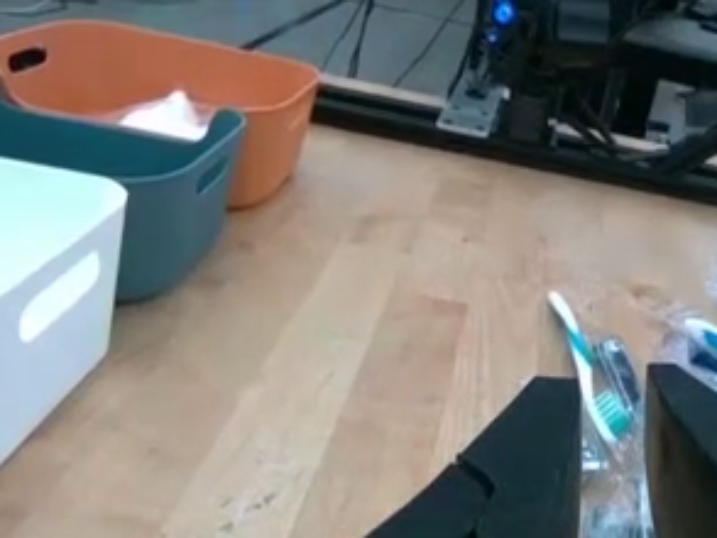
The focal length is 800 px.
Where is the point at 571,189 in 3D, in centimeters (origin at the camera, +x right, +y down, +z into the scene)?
(19.2, -7.2, 69.7)

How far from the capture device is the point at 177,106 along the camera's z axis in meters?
0.605

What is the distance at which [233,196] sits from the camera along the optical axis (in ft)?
1.863

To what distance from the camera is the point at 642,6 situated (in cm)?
105.8

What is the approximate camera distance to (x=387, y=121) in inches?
30.01

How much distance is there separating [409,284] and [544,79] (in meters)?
0.321

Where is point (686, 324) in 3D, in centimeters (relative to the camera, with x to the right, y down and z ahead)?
(20.8, 3.6, 47.9)

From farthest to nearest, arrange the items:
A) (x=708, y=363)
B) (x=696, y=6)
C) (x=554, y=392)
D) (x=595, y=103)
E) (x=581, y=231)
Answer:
(x=696, y=6), (x=595, y=103), (x=581, y=231), (x=708, y=363), (x=554, y=392)

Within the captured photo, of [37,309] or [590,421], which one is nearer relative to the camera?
[37,309]

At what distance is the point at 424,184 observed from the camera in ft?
2.179

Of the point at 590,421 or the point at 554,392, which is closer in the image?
the point at 554,392

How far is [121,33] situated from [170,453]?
412 mm

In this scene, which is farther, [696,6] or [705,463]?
[696,6]

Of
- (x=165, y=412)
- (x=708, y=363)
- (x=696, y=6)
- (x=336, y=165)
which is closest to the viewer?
(x=165, y=412)

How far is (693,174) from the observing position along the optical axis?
0.726 meters

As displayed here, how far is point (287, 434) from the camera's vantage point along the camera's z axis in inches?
14.95

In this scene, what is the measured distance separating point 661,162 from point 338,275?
0.379m

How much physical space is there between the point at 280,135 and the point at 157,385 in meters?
0.224

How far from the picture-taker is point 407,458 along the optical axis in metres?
0.369

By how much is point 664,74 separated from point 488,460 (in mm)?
1178

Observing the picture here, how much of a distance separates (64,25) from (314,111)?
218 millimetres

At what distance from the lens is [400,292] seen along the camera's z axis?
1.656 ft

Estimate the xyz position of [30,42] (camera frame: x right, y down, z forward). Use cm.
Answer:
(-23.1, -16.4, 63.2)
